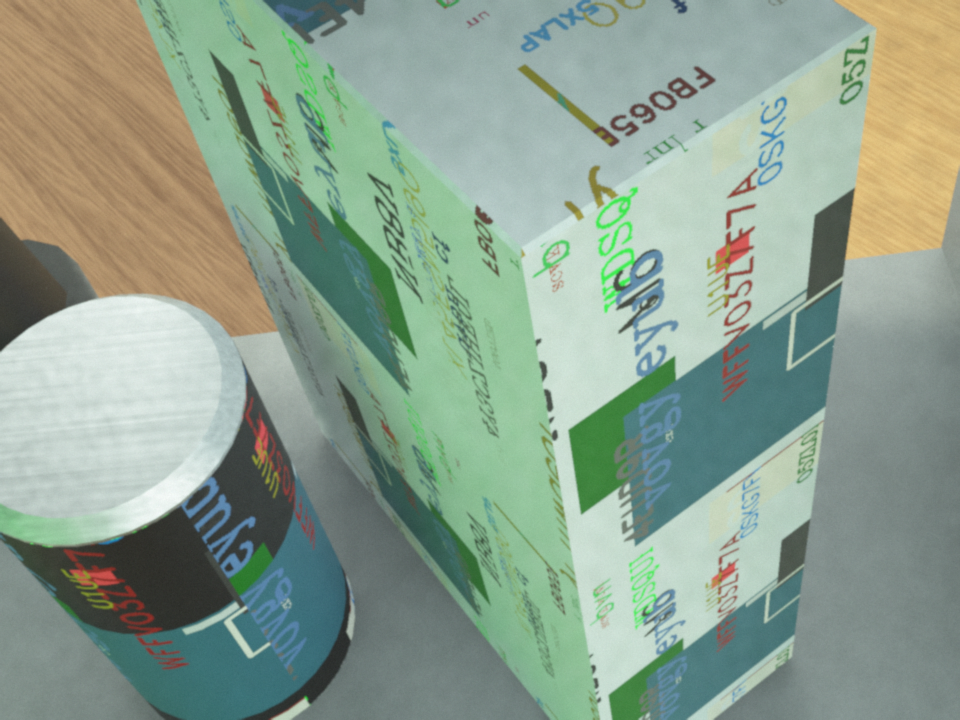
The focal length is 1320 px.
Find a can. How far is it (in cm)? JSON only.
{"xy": [168, 511], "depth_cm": 27.3}
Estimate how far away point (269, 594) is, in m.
0.318
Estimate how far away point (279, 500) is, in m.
0.310
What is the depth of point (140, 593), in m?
0.290
